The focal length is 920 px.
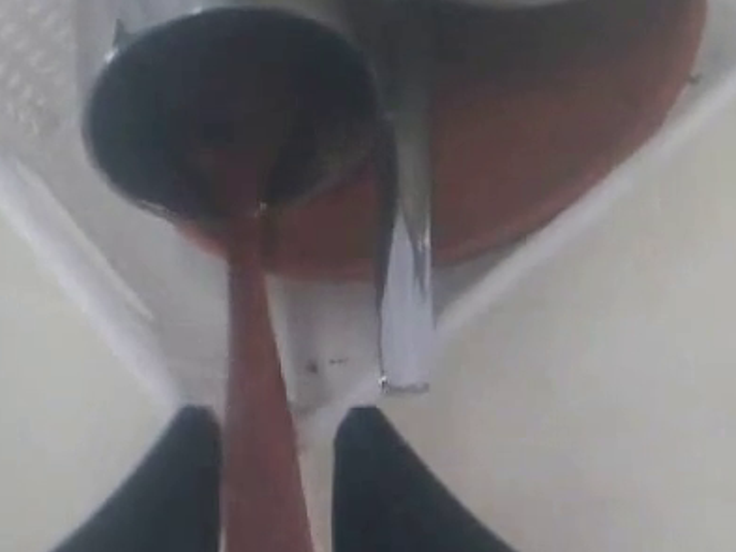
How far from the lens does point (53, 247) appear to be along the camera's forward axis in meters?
0.279

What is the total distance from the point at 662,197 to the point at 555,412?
7.2 cm

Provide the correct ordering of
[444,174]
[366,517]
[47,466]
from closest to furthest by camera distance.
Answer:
[366,517] < [444,174] < [47,466]

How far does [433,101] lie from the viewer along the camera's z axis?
8.54 inches

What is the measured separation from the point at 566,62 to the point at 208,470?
15.4 centimetres

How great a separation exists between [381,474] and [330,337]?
0.171 m

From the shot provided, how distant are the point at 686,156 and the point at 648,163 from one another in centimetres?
1.1

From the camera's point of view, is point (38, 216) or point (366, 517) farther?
point (38, 216)

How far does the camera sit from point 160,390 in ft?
0.882

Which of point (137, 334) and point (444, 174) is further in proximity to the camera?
point (137, 334)

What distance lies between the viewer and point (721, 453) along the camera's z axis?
0.265 metres

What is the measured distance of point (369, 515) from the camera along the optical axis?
90 mm

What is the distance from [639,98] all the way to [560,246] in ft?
0.235

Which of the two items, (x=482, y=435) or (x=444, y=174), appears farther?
(x=482, y=435)

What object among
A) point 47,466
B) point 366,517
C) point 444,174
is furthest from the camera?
point 47,466

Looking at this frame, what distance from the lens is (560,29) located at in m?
0.224

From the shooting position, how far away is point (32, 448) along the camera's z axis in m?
0.264

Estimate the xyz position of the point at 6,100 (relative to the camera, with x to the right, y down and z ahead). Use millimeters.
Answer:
(-100, -49, 246)

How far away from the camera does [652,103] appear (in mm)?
215

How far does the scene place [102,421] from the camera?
0.266 m

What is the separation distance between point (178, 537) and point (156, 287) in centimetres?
19.7

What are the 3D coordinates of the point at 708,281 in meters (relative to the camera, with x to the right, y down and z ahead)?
(0.097, 0.001, 0.276)

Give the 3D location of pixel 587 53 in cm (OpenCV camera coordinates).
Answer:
(5.1, -5.2, 22.1)
